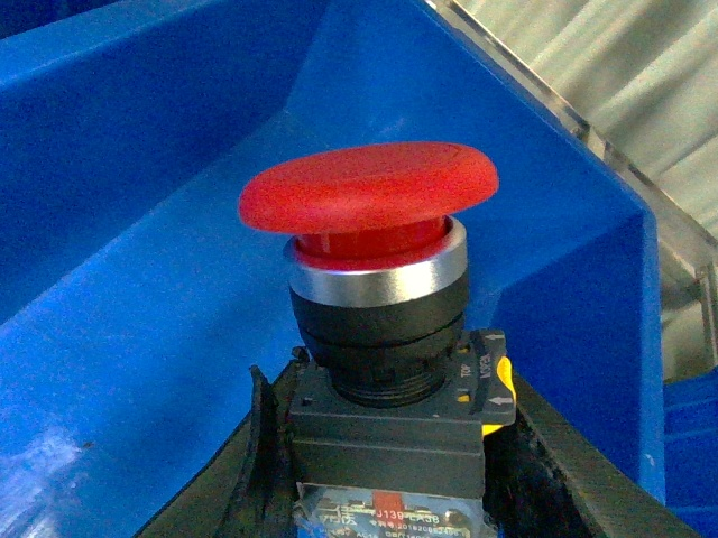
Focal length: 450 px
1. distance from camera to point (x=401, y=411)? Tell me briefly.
Somewhere near 0.073 m.
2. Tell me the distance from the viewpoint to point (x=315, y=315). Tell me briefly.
Roughly 0.070 m.
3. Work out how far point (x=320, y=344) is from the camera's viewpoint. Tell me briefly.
Roughly 0.072 m.
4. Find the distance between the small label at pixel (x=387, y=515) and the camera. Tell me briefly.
0.076 m or so.
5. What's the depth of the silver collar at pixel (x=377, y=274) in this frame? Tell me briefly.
0.065 m or so.
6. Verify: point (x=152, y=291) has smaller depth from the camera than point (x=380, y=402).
No
